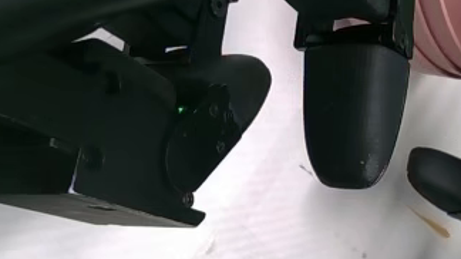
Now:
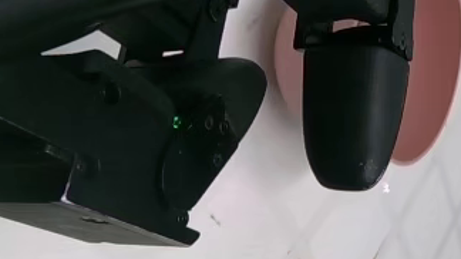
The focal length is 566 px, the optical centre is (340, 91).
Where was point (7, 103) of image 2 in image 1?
on the gripper
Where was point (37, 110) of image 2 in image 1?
on the gripper
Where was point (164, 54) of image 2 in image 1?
moved
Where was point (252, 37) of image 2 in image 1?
out of view
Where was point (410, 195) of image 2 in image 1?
out of view
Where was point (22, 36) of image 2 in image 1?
on the gripper
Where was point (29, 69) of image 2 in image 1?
on the gripper
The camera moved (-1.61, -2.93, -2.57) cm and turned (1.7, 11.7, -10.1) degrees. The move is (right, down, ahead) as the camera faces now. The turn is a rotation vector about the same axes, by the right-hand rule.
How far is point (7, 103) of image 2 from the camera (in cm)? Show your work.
In image 1: it moves with the camera, so can't triangulate
Depth by eye ≈ 7.2 cm
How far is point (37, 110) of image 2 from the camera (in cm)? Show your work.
In image 1: it moves with the camera, so can't triangulate
Depth by eye ≈ 7.6 cm
